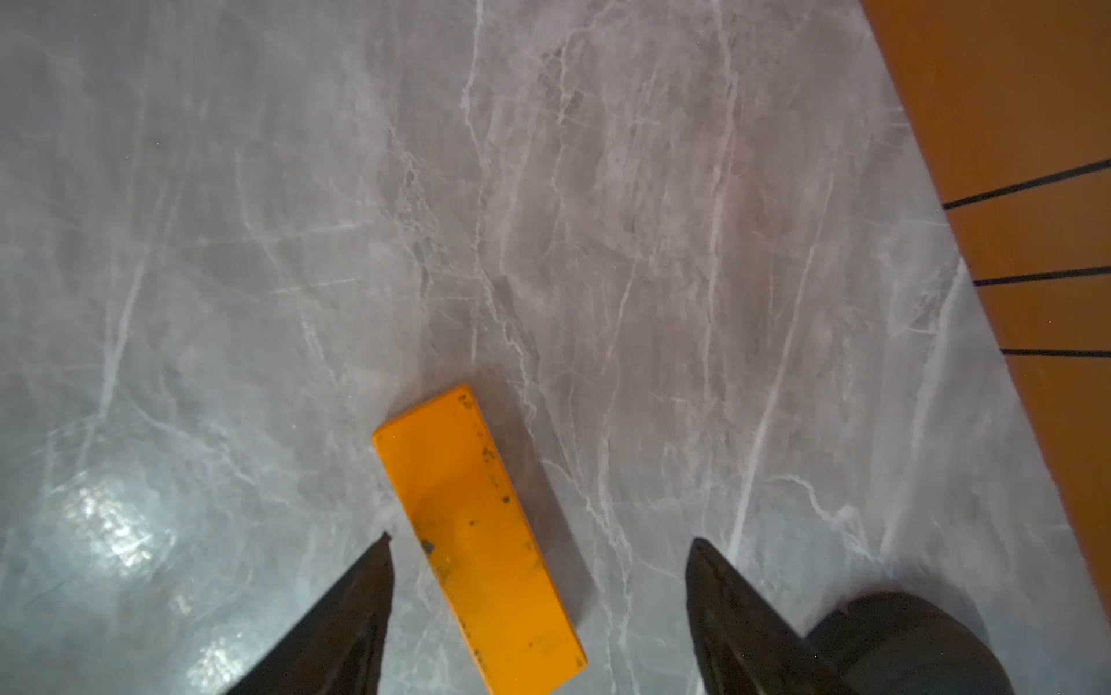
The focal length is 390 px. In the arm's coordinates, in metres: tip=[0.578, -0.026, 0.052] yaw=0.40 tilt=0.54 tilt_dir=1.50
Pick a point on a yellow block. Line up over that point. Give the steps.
Yellow block: at (434, 447)
Where the gripper would land: (527, 527)
Error right in the image ≈ -0.026 m
Error up in the image ≈ 0.023 m
Image right, in the arm's axes = (cos(yaw), sin(yaw)) = (cos(0.40), sin(0.40)) = (0.921, 0.389)
Image up, in the arm's axes = (-sin(yaw), cos(yaw)) = (-0.389, 0.921)
Move = error right · image right + error up · image up = -0.026 · (0.921, 0.389) + 0.023 · (-0.389, 0.921) = (-0.033, 0.011) m
New position = tip + move = (0.578, -0.026) + (-0.033, 0.011) = (0.545, -0.015) m
Length of the move = √((-0.033)² + 0.011²) = 0.035 m
Already lined up (within 0.02 m)? 0.035 ≥ 0.02, so no
